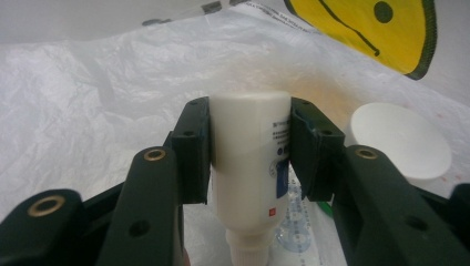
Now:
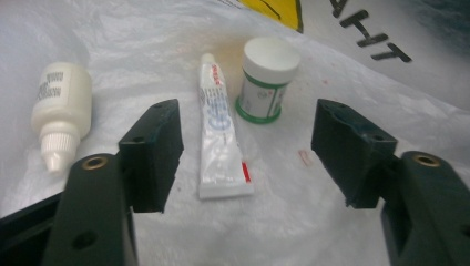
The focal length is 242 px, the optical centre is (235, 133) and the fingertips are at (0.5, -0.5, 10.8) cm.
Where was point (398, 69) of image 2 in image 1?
out of view
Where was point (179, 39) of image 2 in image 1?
[228, 75]
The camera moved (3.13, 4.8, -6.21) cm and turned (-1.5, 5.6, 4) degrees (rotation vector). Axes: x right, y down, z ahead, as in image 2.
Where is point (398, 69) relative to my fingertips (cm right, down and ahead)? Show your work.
In image 1: out of view, so can't triangulate
Estimated depth: about 15.9 cm
Right of the camera: about 10.9 cm
Down from the camera: about -4.3 cm
Offset = (right, down, depth) - fingertips = (10.9, -4.3, 15.9) - (0.5, -0.5, 10.8) = (10.4, -3.8, 5.1) cm
Between the fingers? no
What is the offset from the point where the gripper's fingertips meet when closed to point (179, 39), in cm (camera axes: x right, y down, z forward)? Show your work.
In image 1: (228, 75)
Lens distortion: small
Without the rotation = (228, 75) rotated by (1.5, -5.6, -4) degrees = (200, 69)
Disparity in y = 69 - 39 = 30 px
Pixels from centre = 69 - 133 = -64 px
Depth = (focal length * move down - pixels from centre * move ahead) / disparity = (242 * 4.8 - (-64) * (-6.21)) / 30 = (1161.6 - 397.44) / 30 = 764.16 / 30 = 25.5 cm
Right of the camera: about -6.0 cm
Down from the camera: about -10.0 cm
Offset = (right, down, depth) - fingertips = (-6.0, -10.0, 25.5) - (0.5, -0.5, 10.8) = (-6.5, -9.5, 14.7) cm
Between the fingers? no
